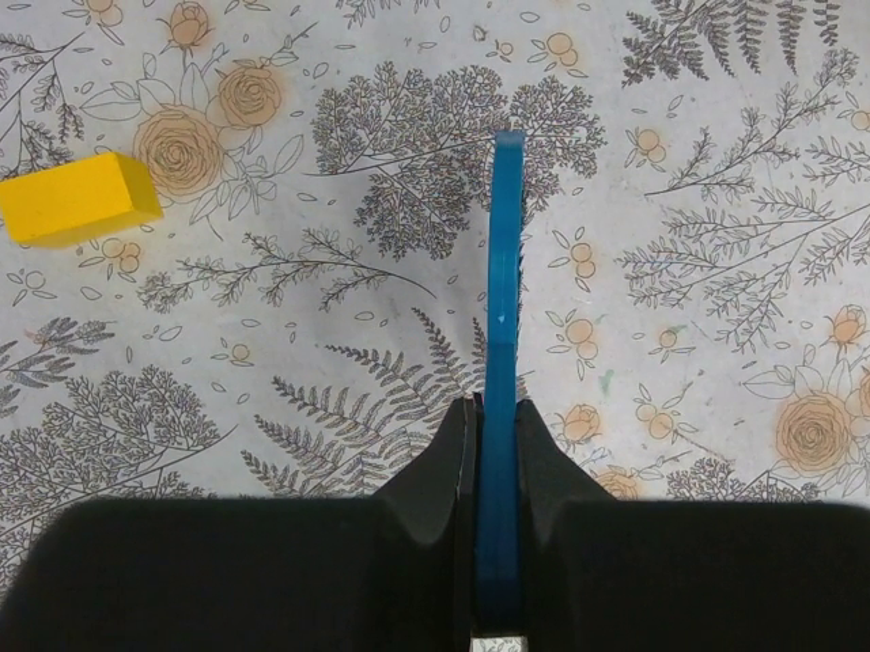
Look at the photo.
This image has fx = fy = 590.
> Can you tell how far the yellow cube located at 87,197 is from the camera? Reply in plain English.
Somewhere near 233mm.
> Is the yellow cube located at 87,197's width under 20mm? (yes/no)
No
